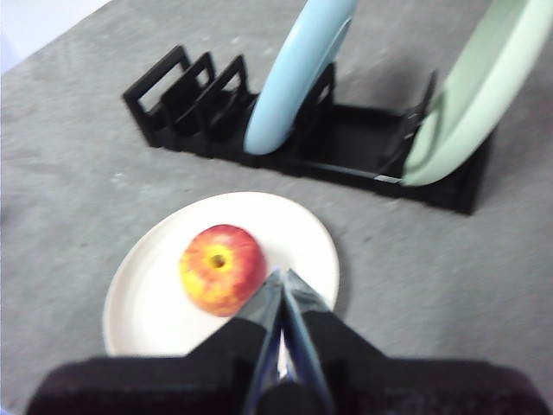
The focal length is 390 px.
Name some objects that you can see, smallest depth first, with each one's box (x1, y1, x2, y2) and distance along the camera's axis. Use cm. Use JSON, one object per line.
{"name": "red yellow apple", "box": [179, 224, 266, 316], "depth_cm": 29.6}
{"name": "blue plate", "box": [244, 0, 357, 155], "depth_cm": 30.0}
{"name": "white plate", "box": [103, 192, 340, 355], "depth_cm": 34.3}
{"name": "black dish rack", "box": [124, 46, 494, 214], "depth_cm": 44.5}

